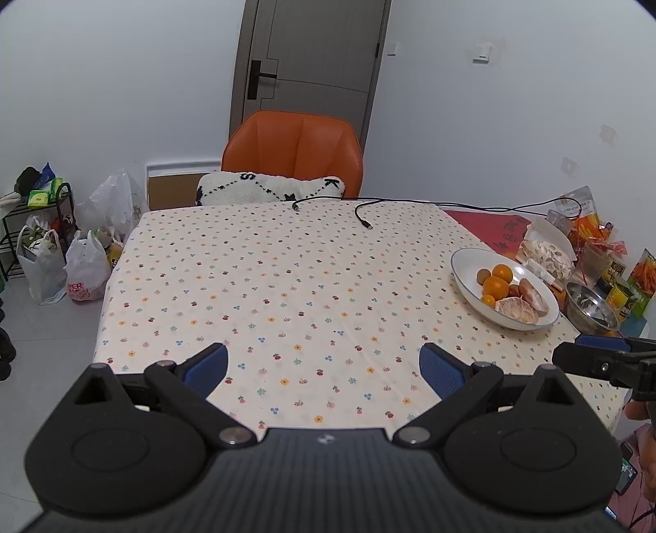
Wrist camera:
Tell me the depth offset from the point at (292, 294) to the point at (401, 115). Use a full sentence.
The point at (401, 115) is more remote from the camera than the point at (292, 294) by 1130 mm.
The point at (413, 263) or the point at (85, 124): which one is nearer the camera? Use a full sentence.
Of the point at (413, 263) and the point at (85, 124), the lower depth value goes to the point at (413, 263).
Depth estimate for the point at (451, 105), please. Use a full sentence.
From the lens, the point at (451, 105) is about 1184 mm away.
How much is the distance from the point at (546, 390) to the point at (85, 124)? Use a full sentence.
Measured point to point, the point at (546, 390) and the point at (85, 124) are 1947 mm apart.
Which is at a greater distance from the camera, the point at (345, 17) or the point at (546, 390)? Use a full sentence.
When the point at (345, 17) and the point at (546, 390) are compared by camera distance, the farther is the point at (345, 17).
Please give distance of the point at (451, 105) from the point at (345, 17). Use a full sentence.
Going straight from the point at (451, 105) to the point at (345, 17) covers 896 mm.
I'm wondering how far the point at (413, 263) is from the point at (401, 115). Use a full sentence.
From the point at (401, 115) to the point at (413, 263) it is 1368 mm.
